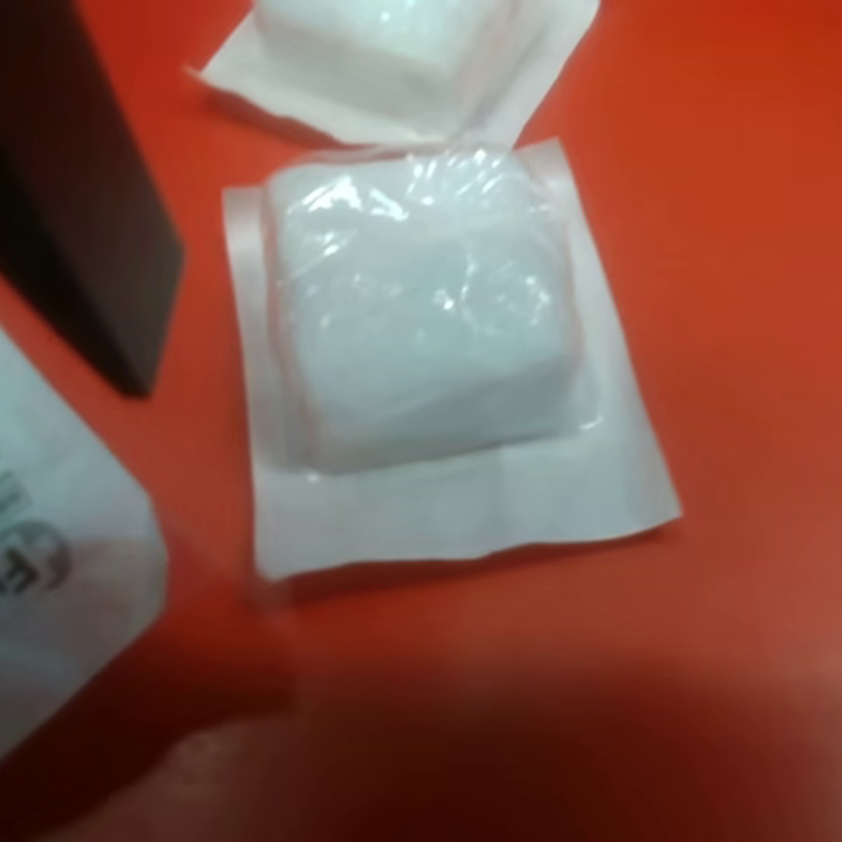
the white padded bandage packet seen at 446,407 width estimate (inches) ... 2.7
